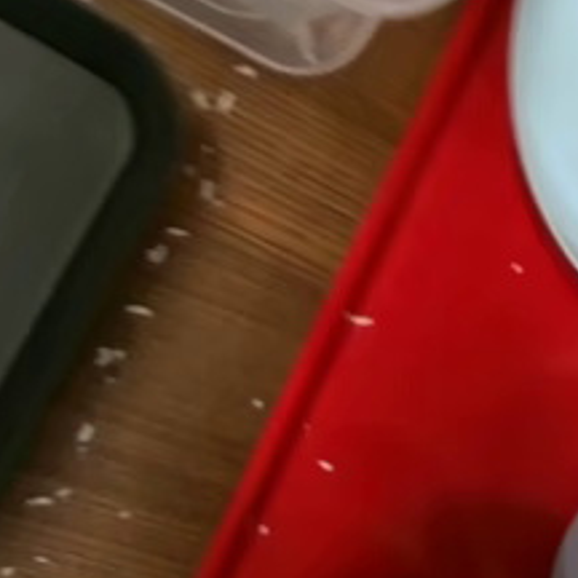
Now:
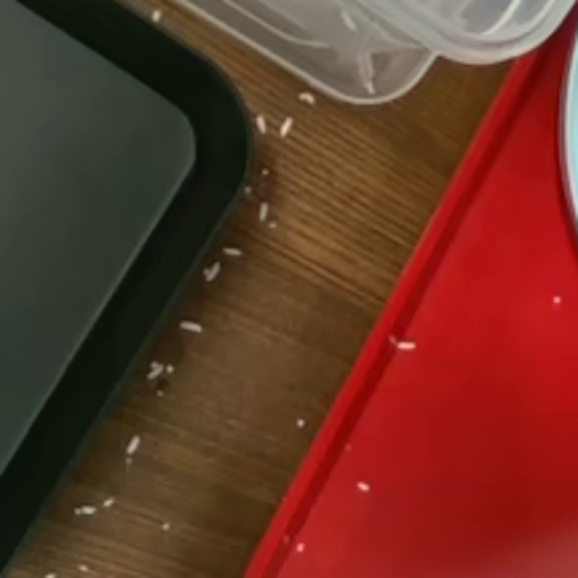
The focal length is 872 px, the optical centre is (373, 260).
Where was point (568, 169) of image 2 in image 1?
[519, 134]
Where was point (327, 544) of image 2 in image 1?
[292, 526]
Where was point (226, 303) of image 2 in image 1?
[173, 285]
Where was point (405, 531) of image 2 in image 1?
[371, 509]
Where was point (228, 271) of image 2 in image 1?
[175, 252]
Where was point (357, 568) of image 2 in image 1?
[323, 549]
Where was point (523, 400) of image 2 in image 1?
[486, 371]
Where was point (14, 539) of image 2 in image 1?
out of view
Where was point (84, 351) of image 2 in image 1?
[29, 340]
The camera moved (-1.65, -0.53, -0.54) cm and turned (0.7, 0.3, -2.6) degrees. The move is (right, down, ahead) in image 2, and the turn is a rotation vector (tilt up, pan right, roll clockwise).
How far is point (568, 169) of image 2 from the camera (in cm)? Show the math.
Match in image 1: (519, 134)
Lens distortion: small
Corrected for the turn = (519, 134) rotated by (-0.7, -0.3, 2.6) degrees = (519, 152)
Shift in x = 519 − 568 = -49 px
Pixels from centre = 519 − 373 = 146 px
Depth = (focal length × move right − pixels from centre × move ahead) / shift = (872 × (-1.65) − 146 × (-0.54)) / (-49) = (-1438.8 − (-78.84)) / (-49) = -1359.96 / (-49) = 27.8 cm
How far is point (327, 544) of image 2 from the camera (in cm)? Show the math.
Match in image 1: (292, 526)
Lens distortion: small
Corrected for the turn = (292, 526) rotated by (-0.7, -0.3, 2.6) degrees = (275, 534)
Shift in x = 275 − 327 = -52 px
Pixels from centre = 275 − 373 = -98 px
Depth = (focal length × move right − pixels from centre × move ahead) / shift = (872 × (-1.65) − (-98) × (-0.54)) / (-52) = (-1438.8 − 52.92) / (-52) = -1491.72 / (-52) = 28.7 cm
